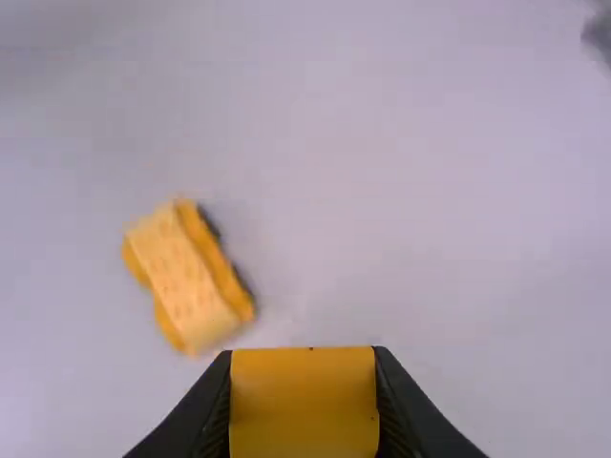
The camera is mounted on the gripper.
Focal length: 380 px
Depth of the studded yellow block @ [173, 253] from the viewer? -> 226 millimetres.
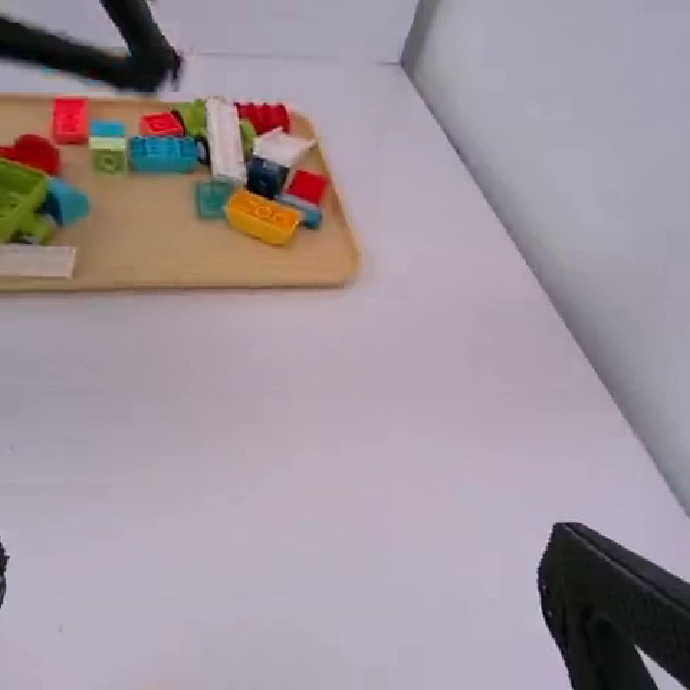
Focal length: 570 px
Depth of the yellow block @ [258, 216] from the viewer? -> 507 millimetres.
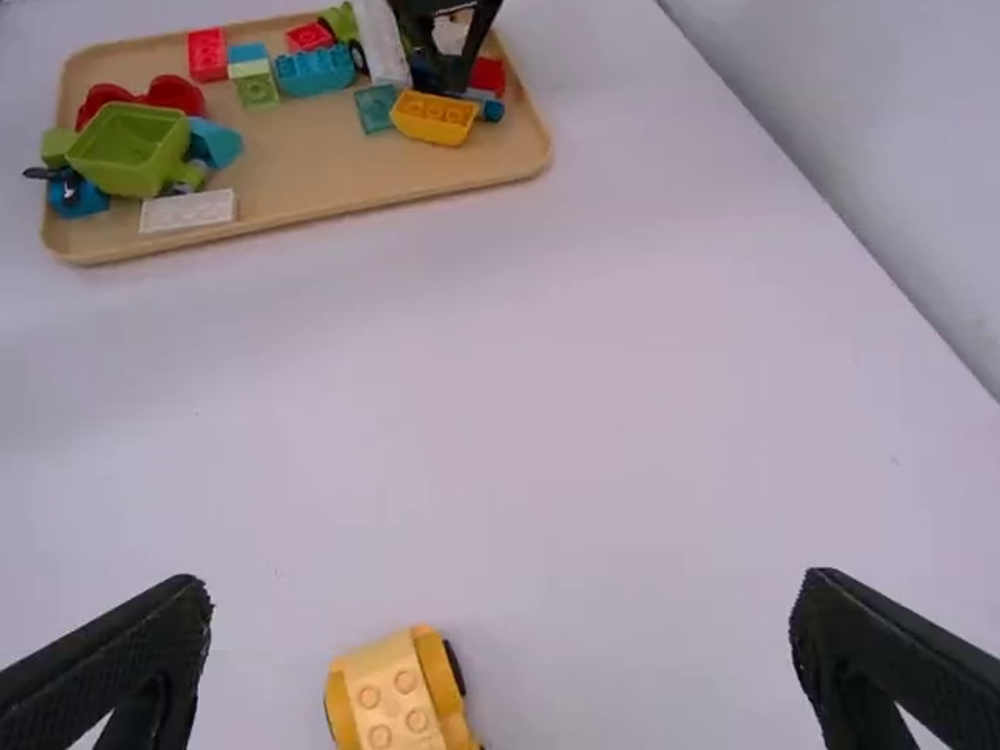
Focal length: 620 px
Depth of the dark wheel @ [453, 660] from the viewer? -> 291 millimetres.
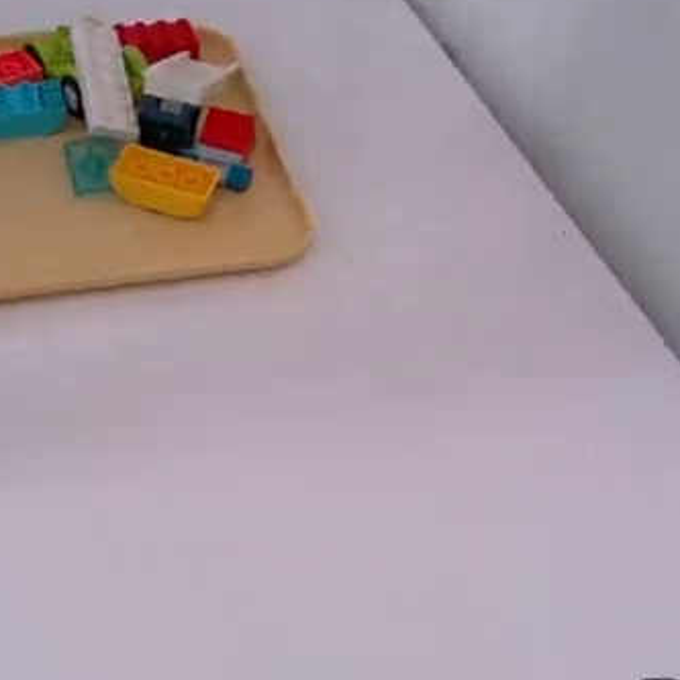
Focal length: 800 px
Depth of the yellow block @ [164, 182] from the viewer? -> 497 millimetres.
